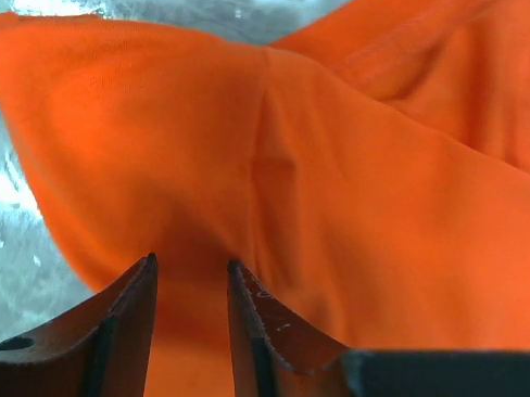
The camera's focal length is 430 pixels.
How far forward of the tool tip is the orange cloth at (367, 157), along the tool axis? About 3 centimeters along the axis.
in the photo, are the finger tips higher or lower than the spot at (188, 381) In the photo, the finger tips appear higher than the spot at (188, 381).
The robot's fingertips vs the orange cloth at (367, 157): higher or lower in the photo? In the photo, the robot's fingertips appear lower than the orange cloth at (367, 157).
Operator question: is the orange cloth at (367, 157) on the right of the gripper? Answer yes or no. Yes
